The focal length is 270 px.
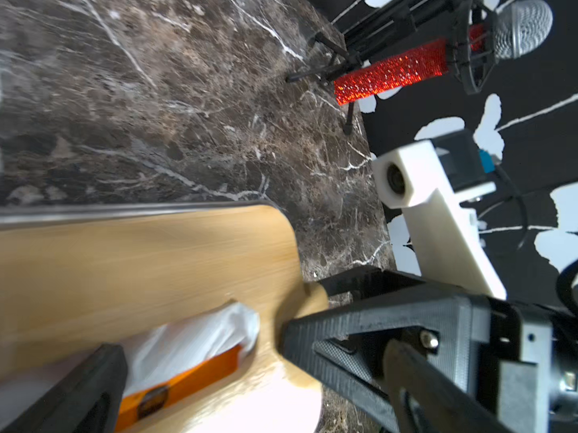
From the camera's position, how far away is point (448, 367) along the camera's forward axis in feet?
0.428

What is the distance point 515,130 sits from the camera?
1.866ft

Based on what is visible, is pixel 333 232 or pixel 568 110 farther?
pixel 568 110

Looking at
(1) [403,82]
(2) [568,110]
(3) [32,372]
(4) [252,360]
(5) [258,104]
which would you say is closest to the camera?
(3) [32,372]

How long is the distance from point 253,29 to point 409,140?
0.461 meters

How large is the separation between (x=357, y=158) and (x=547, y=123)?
0.325 metres

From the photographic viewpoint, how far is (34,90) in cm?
15.1

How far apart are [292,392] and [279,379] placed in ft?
0.037

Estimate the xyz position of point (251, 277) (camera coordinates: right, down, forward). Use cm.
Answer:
(-1.9, 2.8, 13.2)

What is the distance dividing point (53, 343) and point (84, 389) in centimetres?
2.1

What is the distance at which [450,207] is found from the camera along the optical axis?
0.159 meters

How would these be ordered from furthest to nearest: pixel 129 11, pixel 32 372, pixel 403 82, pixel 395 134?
pixel 395 134, pixel 403 82, pixel 129 11, pixel 32 372

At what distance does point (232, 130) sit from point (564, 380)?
292 mm

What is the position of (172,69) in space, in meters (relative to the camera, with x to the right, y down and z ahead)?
(-0.113, -0.133, 0.241)

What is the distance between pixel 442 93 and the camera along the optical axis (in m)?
0.630

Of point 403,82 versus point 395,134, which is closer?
point 403,82

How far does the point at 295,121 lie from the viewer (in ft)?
1.336

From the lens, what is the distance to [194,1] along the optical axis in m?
0.280

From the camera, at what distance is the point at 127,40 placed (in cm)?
20.8

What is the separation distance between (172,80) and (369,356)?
25.7 centimetres

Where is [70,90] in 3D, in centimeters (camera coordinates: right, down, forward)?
(-15.5, -8.4, 16.7)

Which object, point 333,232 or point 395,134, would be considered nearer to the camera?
point 333,232

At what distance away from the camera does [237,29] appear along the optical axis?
334 mm
